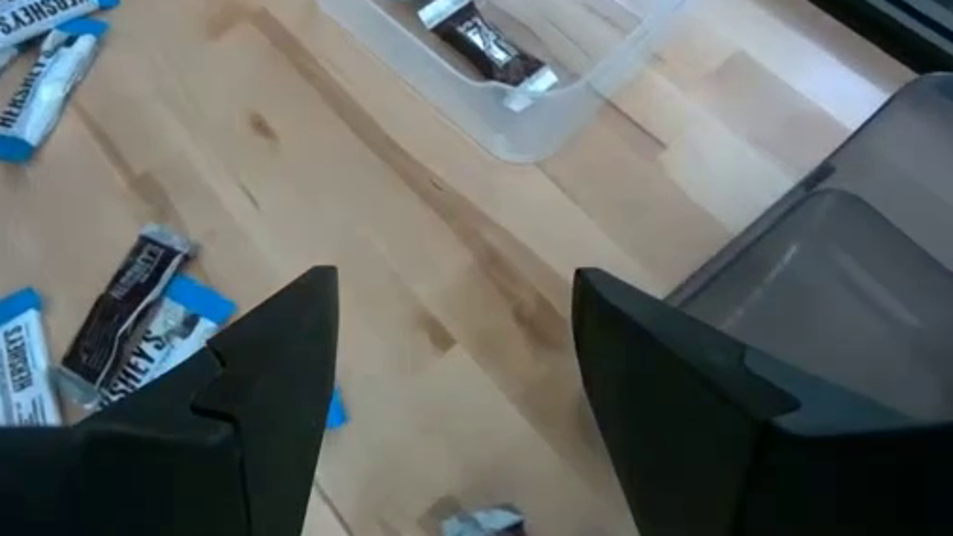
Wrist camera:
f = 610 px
<question>Align with the grey bin at (886, 260): left or right?</question>
<answer>right</answer>
<question>Tell me the along-axis distance from the gripper's tips to the grey bin at (886, 260). No need to be exact.</question>
<answer>15 cm</answer>
